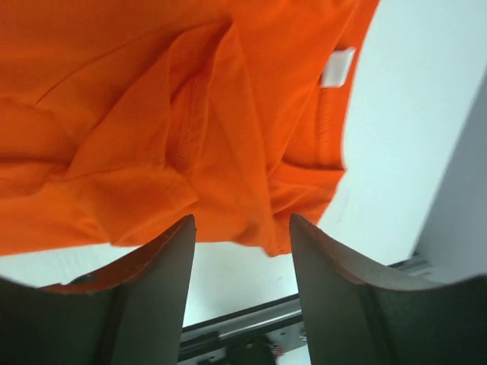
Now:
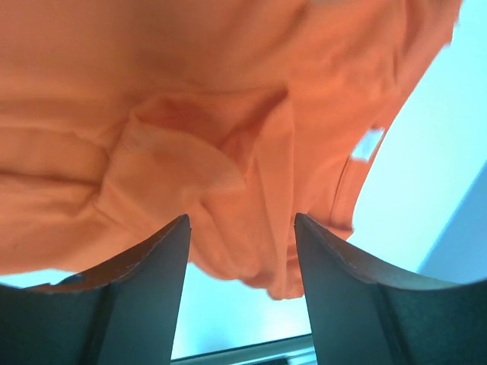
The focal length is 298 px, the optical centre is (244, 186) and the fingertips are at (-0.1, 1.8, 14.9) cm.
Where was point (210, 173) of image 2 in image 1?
[169, 129]
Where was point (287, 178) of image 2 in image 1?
[252, 120]
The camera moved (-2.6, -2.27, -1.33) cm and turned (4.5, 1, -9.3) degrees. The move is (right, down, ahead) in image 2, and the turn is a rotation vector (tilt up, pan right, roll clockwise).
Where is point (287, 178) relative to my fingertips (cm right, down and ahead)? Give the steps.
Same point in image 1: (252, 120)
Lens distortion: small
With the camera's turn undone = (252, 120) rotated by (-4.5, -1, 9.3) degrees = (255, 146)
Shift in x = 255 - 287 = -32 px
Pixels from centre = 255 - 244 = 11 px
Depth = (focal length * move right - pixels from centre * move ahead) / shift = (298 * (-2.6) - 11 * (-1.33)) / (-32) = (-774.8 - (-14.63)) / (-32) = -760.17 / (-32) = 23.8 cm
Right of the camera = (x - centre x) * depth / focal length = (287 - 244) * 23.8 / 298 = 3.4 cm
Down from the camera = (y - centre y) * depth / focal length = (178 - 186) * 23.8 / 298 = -0.6 cm
From the fingertips = (right, down, depth) - fingertips = (3.4, -0.6, 23.8) - (-0.1, 1.8, 14.9) = (3.5, -2.4, 8.9) cm
Between the fingers? no
